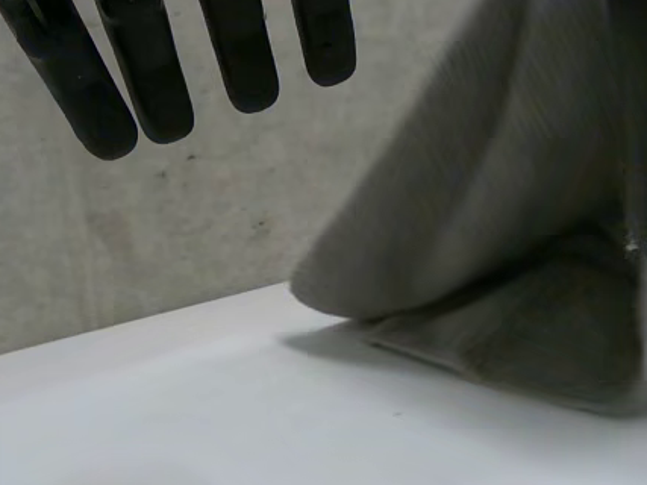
Input: At what distance from the camera does the surface at column 429, row 55 appear in cm? Round it.
Output: That's 88 centimeters.
Input: Of the two, the surface at column 12, row 384 and the surface at column 123, row 229, which one is farther back?
Output: The surface at column 123, row 229 is deeper.
Input: Compute the depth of the surface at column 270, row 244 in camera coordinates. (in cm) Round it.
Output: Its depth is about 74 centimeters.
Input: For this image, determine the depth of the surface at column 303, row 137. (in cm) Round it.
Output: Approximately 76 centimeters.
